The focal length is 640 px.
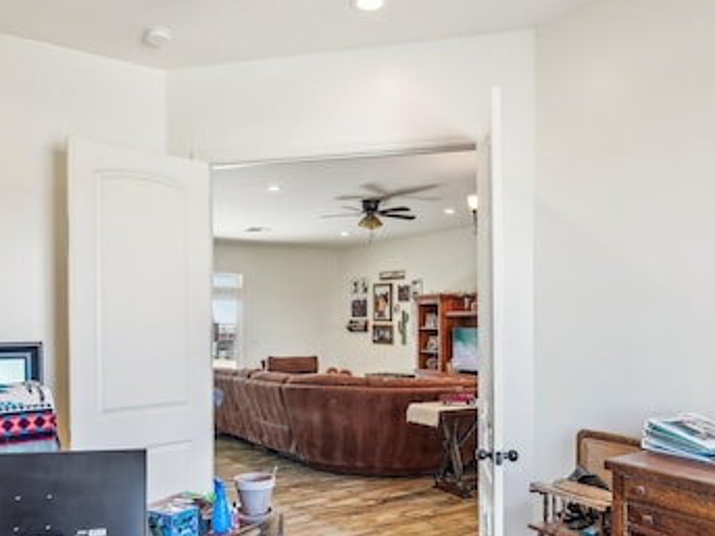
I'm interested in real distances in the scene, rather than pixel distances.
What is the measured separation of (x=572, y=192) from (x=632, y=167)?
0.97 ft

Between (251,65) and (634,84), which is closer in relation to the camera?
(634,84)

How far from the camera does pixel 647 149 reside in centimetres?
273

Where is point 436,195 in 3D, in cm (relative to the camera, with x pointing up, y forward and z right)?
(73, 661, 79)

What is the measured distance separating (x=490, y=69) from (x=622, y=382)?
1606mm

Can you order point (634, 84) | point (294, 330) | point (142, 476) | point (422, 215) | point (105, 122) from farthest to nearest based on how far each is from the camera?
1. point (294, 330)
2. point (422, 215)
3. point (105, 122)
4. point (634, 84)
5. point (142, 476)

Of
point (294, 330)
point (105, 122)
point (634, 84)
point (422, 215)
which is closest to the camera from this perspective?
point (634, 84)

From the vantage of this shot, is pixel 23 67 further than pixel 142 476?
Yes

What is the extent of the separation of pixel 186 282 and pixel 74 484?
2.08 meters

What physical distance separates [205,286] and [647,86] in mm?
2313

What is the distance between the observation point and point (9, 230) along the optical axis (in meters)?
3.06

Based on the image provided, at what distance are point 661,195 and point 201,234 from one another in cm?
222

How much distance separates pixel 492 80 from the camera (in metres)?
3.23

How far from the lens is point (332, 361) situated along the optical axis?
1070 cm

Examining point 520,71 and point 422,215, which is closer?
point 520,71

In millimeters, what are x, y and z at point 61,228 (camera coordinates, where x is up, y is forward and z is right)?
(200, 3204, -1518)

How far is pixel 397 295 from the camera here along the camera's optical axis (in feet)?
31.8

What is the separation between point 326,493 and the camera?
16.2 ft

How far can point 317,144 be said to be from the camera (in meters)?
3.41

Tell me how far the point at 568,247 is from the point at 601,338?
449mm

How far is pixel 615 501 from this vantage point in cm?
215

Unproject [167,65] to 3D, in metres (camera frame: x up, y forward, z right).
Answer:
(1.11, 3.53, -1.05)

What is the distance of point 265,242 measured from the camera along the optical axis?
10143 mm
